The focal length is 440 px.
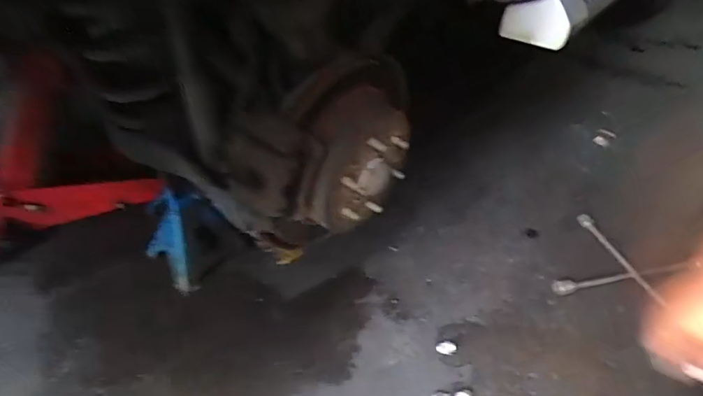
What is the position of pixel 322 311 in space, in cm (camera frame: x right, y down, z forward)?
(-6.6, 25.8, 100.7)

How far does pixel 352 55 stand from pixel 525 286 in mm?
741

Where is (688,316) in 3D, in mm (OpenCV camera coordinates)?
(320, 113, 421)

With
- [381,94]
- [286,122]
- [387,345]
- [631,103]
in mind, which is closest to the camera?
[286,122]

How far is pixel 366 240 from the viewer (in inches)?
44.65

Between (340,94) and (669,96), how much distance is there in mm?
1755

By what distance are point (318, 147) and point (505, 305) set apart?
66.8 cm

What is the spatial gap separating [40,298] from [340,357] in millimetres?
638

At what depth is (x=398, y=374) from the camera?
0.899 m

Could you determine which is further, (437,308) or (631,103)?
(631,103)

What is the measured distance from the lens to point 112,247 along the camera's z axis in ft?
3.381

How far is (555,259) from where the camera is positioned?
1185mm

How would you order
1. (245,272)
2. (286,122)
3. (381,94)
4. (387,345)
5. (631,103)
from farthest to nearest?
1. (631,103)
2. (245,272)
3. (387,345)
4. (381,94)
5. (286,122)

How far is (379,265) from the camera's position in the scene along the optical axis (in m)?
1.104

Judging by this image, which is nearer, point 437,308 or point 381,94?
point 381,94

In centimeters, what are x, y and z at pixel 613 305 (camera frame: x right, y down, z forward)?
(60.9, 25.0, 103.2)

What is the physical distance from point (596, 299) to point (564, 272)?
0.124 metres

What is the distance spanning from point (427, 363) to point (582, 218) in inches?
25.24

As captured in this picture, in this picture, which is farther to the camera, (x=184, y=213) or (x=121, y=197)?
(x=121, y=197)

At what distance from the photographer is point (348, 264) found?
3.595 feet

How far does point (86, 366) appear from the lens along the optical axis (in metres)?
0.869

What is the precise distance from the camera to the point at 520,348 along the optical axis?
3.108ft

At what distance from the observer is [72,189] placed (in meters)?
1.057
